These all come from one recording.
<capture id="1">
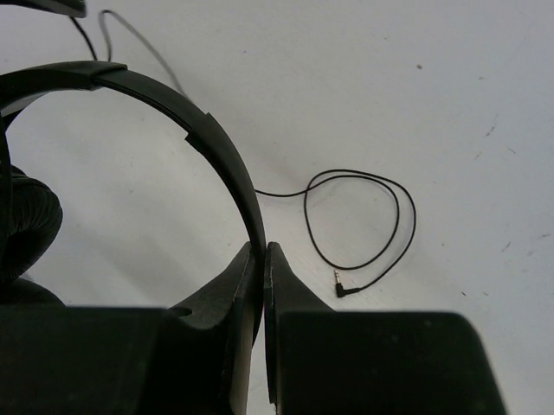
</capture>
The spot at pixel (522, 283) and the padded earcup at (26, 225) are 41.1 cm apart.
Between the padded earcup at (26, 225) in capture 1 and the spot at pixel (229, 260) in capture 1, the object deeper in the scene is the spot at pixel (229, 260) in capture 1.
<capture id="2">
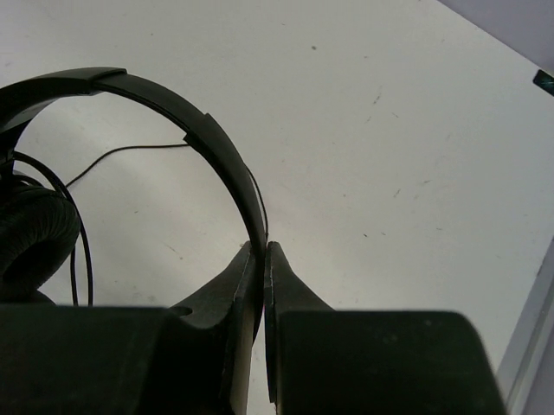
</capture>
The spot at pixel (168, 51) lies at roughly 42.9 cm from the camera.
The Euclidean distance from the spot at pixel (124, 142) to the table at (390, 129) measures 32.4 cm.
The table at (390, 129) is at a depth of 43.4 cm.
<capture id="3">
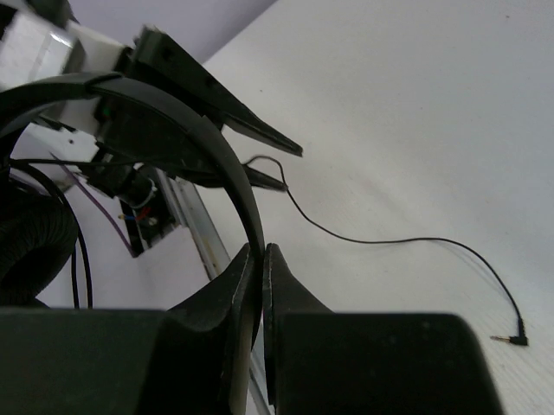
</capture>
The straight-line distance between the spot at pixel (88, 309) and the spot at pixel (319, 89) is 61.1 cm.
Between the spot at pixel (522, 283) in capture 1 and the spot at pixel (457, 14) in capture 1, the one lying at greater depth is the spot at pixel (457, 14) in capture 1.
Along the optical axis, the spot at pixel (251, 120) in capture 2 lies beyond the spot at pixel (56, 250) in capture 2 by 24.6 cm.
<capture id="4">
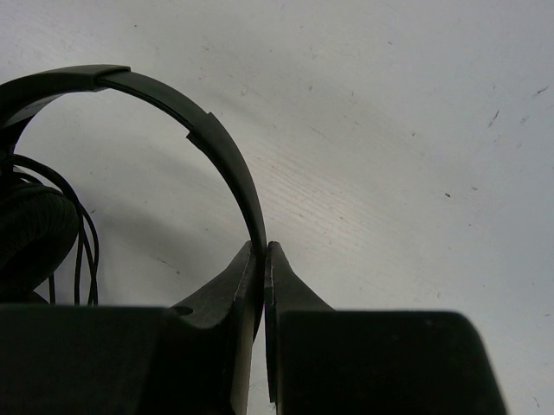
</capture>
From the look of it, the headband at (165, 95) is 10.7 cm from the camera.
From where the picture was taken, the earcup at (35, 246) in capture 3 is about 15.1 cm away.
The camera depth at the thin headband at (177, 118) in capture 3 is 10.3 cm.
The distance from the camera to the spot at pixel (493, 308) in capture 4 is 25.3 cm.
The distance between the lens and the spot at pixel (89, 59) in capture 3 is 19.6 cm.
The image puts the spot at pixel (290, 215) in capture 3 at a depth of 49.4 cm.
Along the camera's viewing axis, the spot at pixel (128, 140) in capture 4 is 22.9 cm out.
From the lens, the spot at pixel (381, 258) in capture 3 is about 40.2 cm away.
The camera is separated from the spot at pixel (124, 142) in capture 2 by 38.2 cm.
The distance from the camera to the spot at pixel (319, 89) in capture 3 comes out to 59.5 cm.
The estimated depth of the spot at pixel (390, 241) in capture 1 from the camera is 35.1 cm.
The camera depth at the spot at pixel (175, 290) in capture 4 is 23.2 cm.
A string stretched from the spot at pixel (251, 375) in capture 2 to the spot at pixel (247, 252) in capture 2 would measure 4.6 cm.
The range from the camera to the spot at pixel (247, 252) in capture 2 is 12.8 cm.
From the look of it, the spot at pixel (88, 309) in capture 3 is 3.5 cm from the camera.
